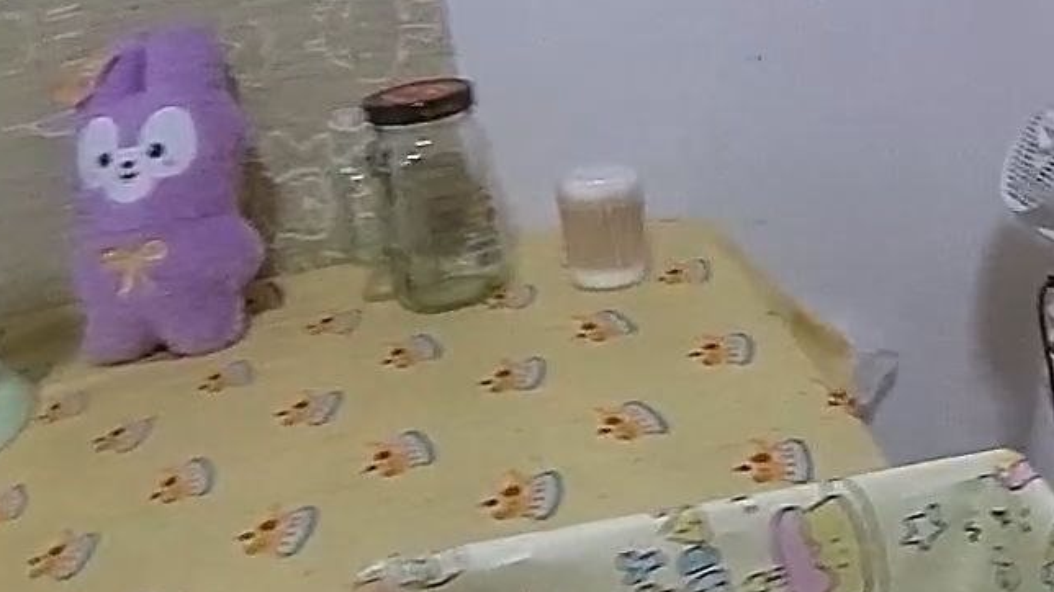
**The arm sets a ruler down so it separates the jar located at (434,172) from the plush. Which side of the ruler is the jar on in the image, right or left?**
right

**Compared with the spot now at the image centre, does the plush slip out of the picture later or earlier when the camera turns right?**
earlier

